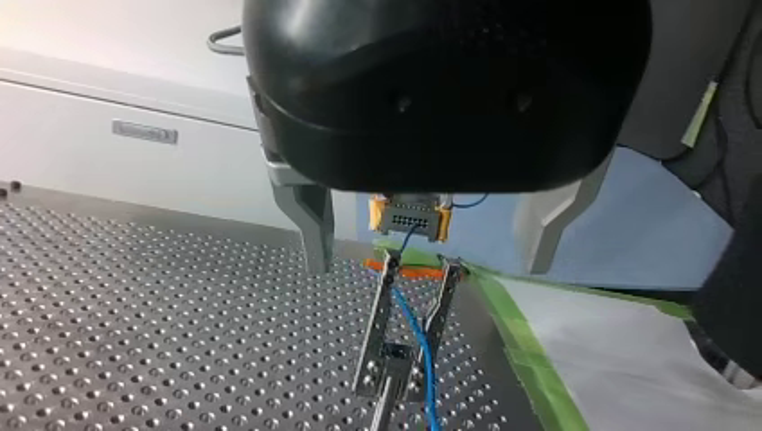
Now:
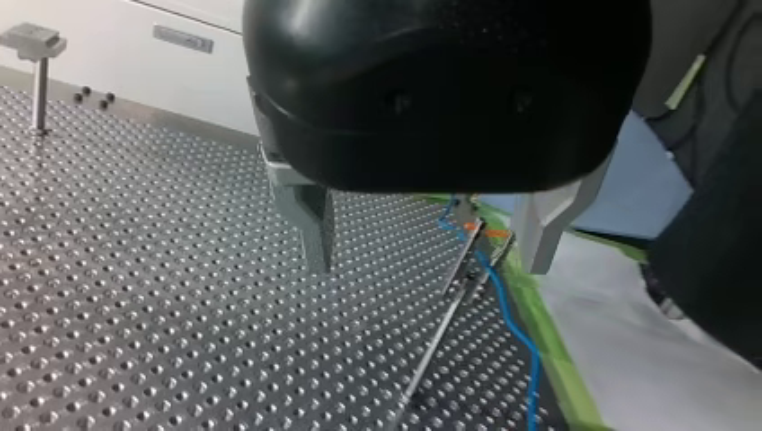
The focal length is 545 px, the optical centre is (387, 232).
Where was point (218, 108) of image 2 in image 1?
[188, 200]
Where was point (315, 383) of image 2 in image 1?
out of view
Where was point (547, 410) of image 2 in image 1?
out of view
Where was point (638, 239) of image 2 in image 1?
[677, 292]
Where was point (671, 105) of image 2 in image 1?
[687, 142]
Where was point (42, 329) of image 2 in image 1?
out of view
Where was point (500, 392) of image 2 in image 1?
out of view
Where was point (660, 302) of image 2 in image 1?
[722, 367]
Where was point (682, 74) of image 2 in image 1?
[693, 107]
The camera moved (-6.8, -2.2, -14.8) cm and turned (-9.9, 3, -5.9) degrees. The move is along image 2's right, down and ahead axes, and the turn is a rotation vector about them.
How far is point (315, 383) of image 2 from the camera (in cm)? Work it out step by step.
In image 1: out of view, so can't triangulate
Depth by eye ~ 42.2 cm
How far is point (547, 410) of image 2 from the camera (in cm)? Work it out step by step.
In image 1: out of view, so can't triangulate
Depth by eye ~ 48.9 cm
